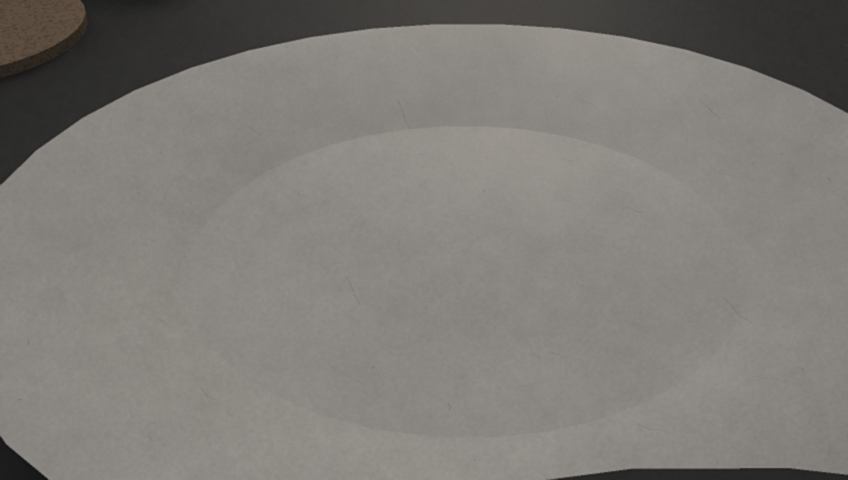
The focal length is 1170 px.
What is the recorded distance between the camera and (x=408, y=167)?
0.31 meters

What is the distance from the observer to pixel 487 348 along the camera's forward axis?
24.5 centimetres

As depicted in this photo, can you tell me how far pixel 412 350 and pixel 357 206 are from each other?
0.199 ft

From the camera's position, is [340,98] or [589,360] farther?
[340,98]

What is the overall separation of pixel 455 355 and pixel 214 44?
191mm

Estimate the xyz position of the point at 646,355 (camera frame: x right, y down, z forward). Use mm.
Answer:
(46, 24, 242)

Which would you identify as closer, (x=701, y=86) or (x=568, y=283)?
(x=568, y=283)

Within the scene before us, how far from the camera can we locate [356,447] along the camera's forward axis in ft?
0.71

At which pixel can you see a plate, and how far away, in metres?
[432, 266], 0.271 metres

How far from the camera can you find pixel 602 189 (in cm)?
29.9

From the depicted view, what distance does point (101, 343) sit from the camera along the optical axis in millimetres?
237

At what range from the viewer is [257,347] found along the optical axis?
0.25m

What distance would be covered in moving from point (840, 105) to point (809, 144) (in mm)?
55

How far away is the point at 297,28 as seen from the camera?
0.40 metres

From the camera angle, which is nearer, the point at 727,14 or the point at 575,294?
the point at 575,294

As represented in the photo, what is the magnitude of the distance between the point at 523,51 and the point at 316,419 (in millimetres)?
163

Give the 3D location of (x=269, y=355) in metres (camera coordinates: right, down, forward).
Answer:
(-0.032, 0.024, 0.244)

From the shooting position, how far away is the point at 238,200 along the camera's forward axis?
0.977ft
